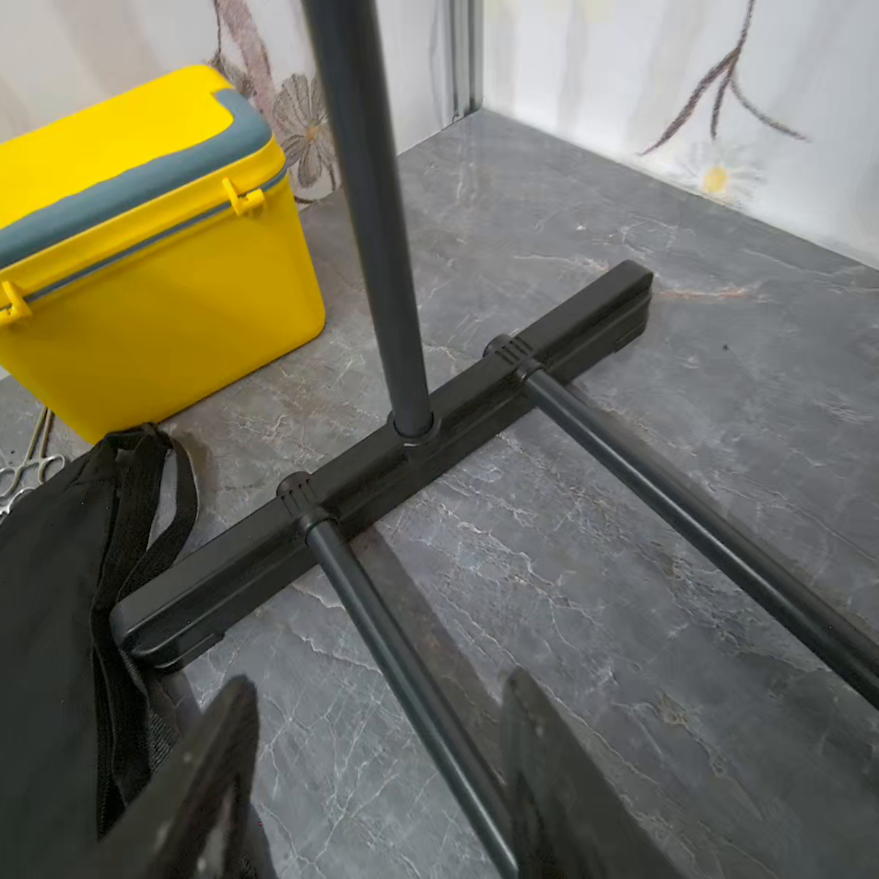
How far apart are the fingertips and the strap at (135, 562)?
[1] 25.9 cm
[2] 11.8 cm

[1] 25.9 cm

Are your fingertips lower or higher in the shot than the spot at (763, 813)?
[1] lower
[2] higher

[2] higher

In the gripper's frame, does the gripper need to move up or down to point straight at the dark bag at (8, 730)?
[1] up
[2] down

[2] down

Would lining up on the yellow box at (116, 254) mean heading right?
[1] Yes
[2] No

[2] No

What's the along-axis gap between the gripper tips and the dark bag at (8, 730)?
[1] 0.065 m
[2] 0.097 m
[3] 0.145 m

[2] 0.097 m

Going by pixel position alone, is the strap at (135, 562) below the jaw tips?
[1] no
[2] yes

[1] no

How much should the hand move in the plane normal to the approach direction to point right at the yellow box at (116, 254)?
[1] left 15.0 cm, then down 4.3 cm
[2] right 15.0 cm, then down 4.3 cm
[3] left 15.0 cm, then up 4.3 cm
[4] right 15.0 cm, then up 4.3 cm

[3] left 15.0 cm, then up 4.3 cm

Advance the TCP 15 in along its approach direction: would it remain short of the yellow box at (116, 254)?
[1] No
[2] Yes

[1] No

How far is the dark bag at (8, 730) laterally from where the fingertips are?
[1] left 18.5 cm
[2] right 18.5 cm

[1] left 18.5 cm

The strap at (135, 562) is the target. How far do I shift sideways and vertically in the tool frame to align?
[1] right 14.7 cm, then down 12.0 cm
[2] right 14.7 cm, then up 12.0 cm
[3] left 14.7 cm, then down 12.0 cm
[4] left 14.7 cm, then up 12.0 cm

[3] left 14.7 cm, then down 12.0 cm

